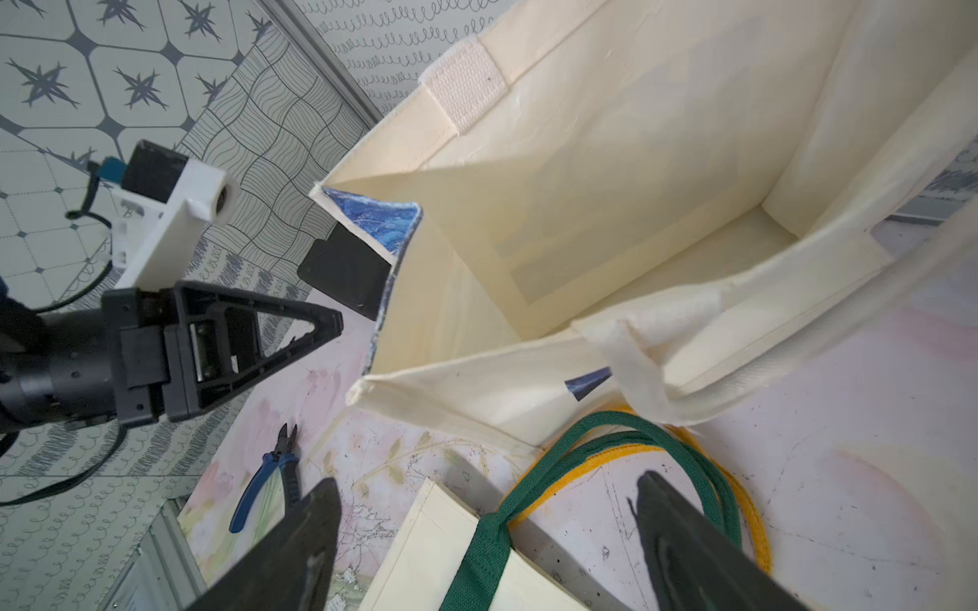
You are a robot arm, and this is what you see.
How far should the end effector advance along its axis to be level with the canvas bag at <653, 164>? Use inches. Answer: 8.9 inches.
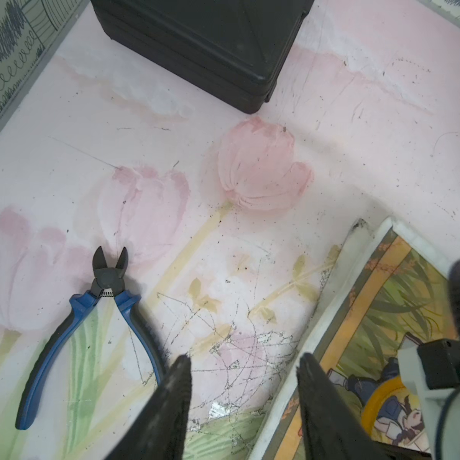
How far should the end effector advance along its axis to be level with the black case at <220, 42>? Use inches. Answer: 8.5 inches.
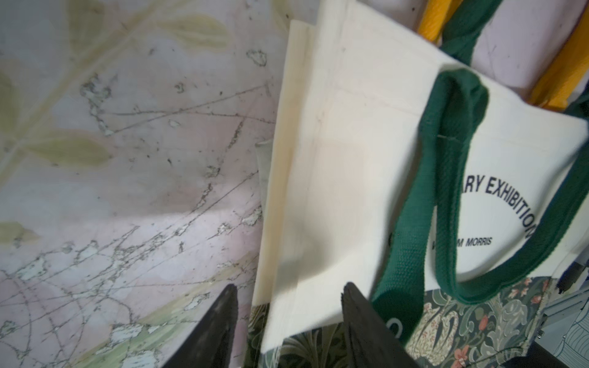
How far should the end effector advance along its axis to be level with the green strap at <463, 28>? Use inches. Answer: 2.3 inches.
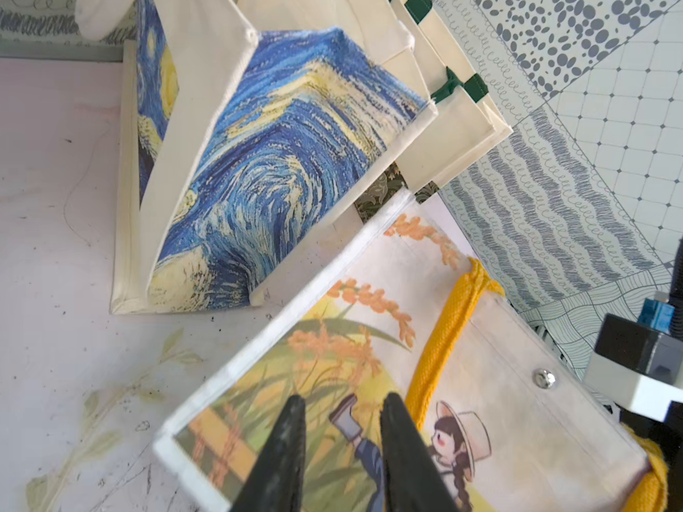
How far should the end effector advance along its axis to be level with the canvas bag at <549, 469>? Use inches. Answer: 2.6 inches.
